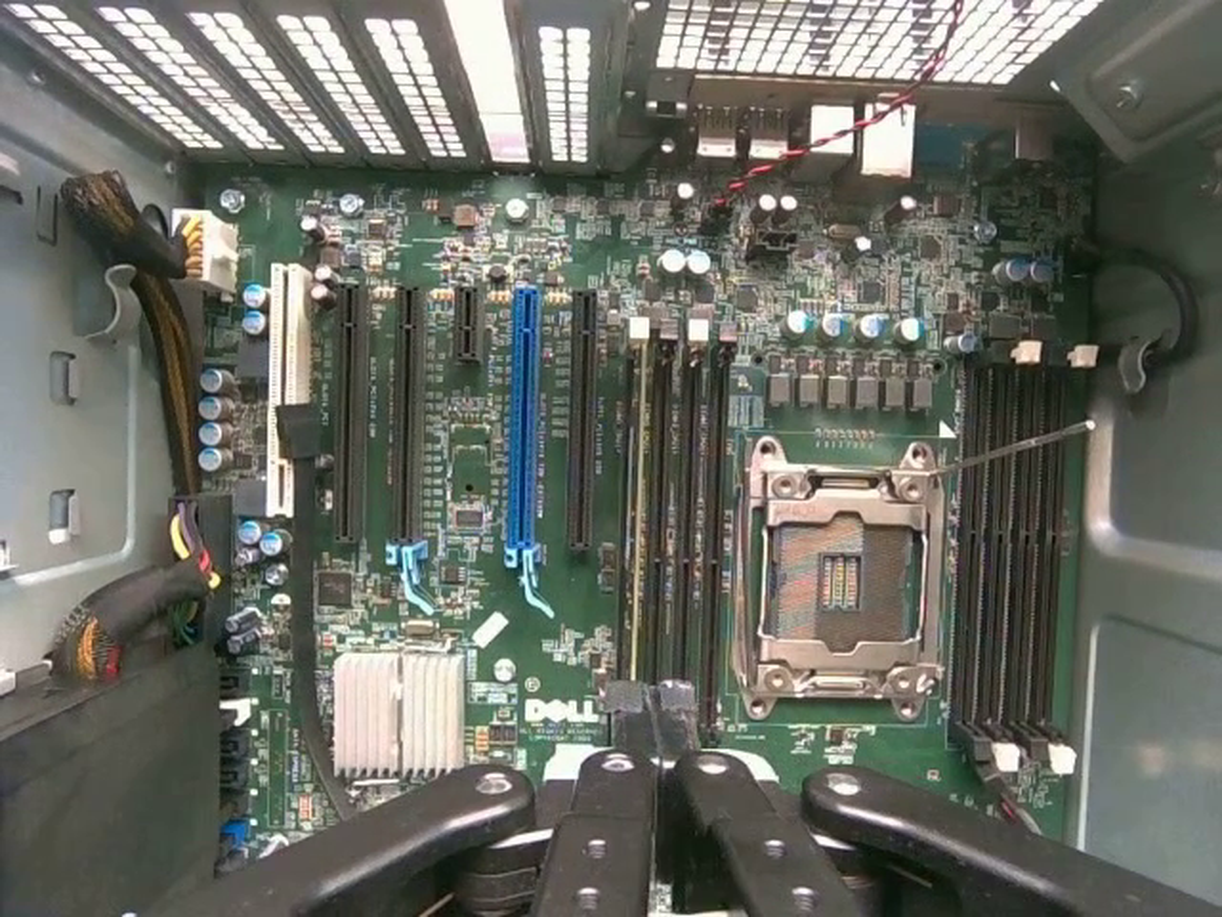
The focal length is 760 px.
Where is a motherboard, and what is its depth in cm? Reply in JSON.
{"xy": [524, 425], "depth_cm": 26.9}
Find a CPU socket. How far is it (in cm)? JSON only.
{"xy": [837, 545], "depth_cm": 27.5}
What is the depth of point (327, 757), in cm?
26.9
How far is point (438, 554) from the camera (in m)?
0.273
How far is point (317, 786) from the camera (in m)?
0.274
